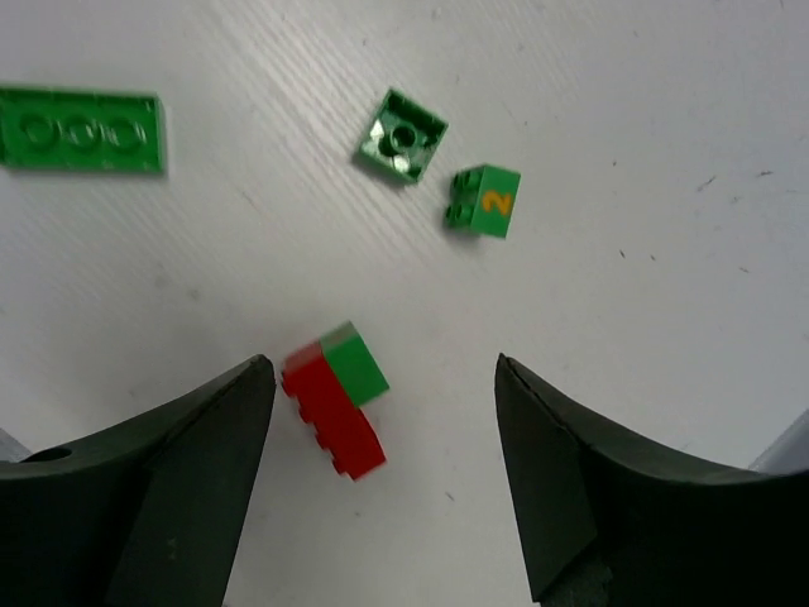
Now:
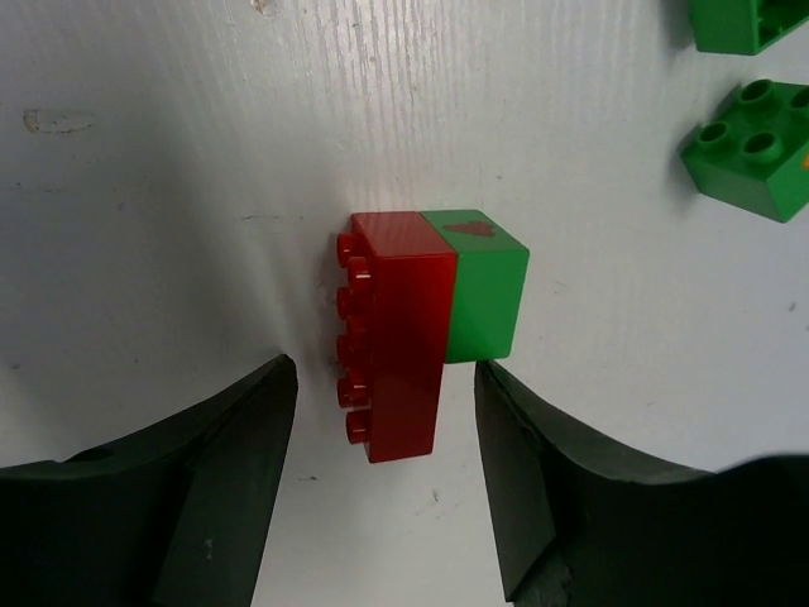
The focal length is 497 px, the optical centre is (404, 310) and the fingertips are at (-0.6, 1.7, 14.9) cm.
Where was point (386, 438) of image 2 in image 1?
[343, 454]
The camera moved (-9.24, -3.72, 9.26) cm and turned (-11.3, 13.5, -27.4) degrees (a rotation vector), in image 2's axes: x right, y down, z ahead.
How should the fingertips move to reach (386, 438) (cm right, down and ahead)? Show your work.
In image 1: (343, 454)
Lens distortion: small
Corrected for the turn = (343, 454) rotated by (11.3, -13.5, 27.4) degrees = (186, 288)
Disparity in x = 186 - 386 = -200 px
Pixels from centre = 186 - 404 = -218 px
Depth = (focal length × move right - pixels from centre × move ahead) / disparity = (497 × (-9.24) - (-218) × 9.26) / (-200) = (-4592.28 - (-2018.68)) / (-200) = -2573.6 / (-200) = 12.9 cm
Right of the camera = (x - centre x) × depth / focal length = (386 - 404) × 12.9 / 497 = -0.5 cm
Down from the camera = (y - centre y) × depth / focal length = (438 - 310) × 12.9 / 497 = 3.3 cm
From the fingertips = (right, down, depth) - fingertips = (-0.5, 3.3, 12.9) - (-0.6, 1.7, 14.9) = (0.1, 1.6, -2.0) cm
If I closed now, would that point be between the fingertips? maybe
